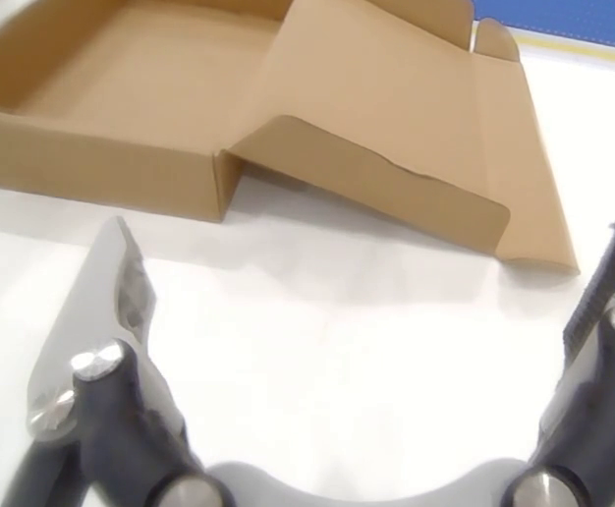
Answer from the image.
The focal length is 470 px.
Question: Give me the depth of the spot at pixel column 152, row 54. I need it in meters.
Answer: 0.480 meters.

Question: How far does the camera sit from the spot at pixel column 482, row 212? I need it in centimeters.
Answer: 30.0 centimeters.

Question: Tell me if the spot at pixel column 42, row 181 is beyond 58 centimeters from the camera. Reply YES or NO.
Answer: NO.

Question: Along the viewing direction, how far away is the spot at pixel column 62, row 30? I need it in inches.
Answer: 17.7 inches.

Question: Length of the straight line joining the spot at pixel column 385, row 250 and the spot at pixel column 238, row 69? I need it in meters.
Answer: 0.257 meters.

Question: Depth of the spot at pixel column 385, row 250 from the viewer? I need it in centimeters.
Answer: 34.1 centimeters.

